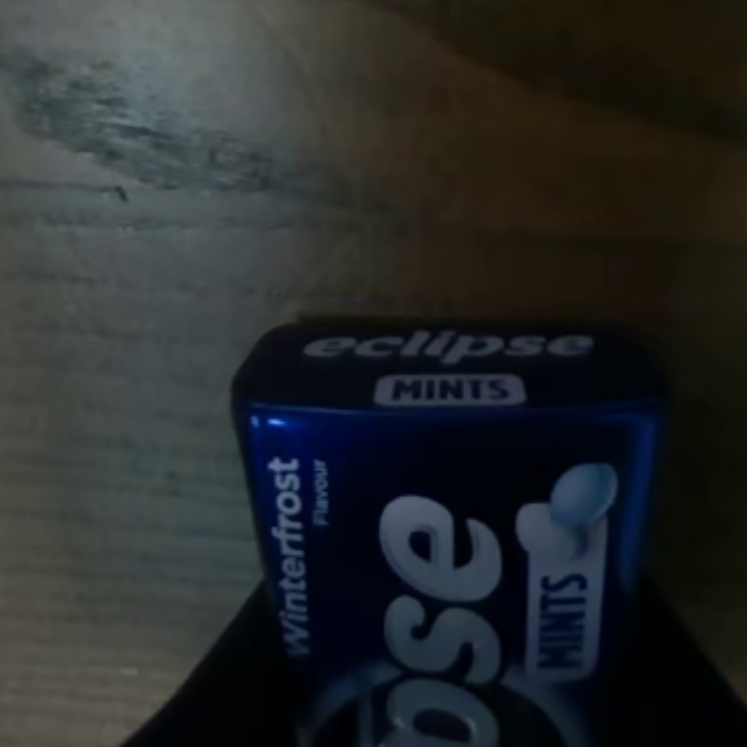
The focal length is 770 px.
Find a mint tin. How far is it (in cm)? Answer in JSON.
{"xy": [453, 537], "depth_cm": 6.5}
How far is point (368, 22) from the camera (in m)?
0.07
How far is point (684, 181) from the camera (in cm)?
7.9
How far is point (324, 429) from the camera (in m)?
0.06
